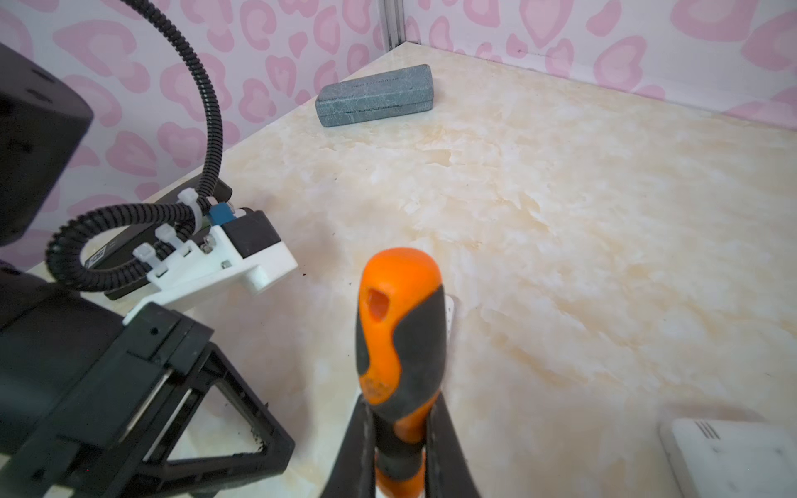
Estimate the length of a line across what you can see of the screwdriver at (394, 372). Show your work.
True size ≈ 2.0 cm
Edge pixels: (358, 372), (443, 372)
Apparent size = 443 − 358 = 85 px
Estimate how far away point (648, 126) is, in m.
0.30
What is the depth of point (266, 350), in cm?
22.2
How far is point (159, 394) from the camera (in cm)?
12.6
